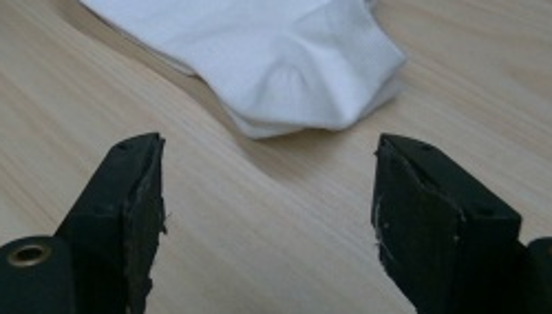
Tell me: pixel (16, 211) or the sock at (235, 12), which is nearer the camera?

Pixel (16, 211).

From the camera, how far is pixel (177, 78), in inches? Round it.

About 8 inches.

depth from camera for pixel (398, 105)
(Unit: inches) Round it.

About 8 inches.

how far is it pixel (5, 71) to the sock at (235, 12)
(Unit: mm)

About 105 millimetres.

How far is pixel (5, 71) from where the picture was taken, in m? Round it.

About 0.20 metres.

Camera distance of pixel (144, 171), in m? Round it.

About 0.08 metres.

